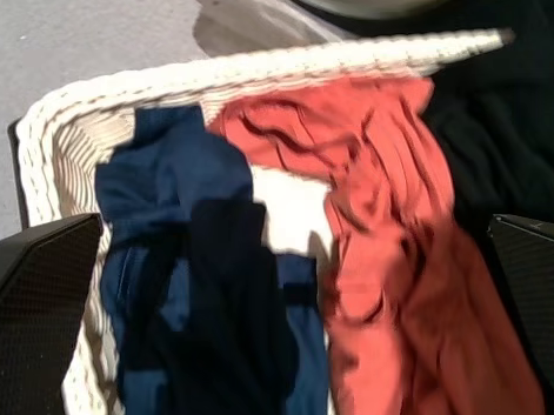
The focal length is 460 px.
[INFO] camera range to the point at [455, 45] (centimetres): 29
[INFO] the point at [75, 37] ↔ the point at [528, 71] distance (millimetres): 524
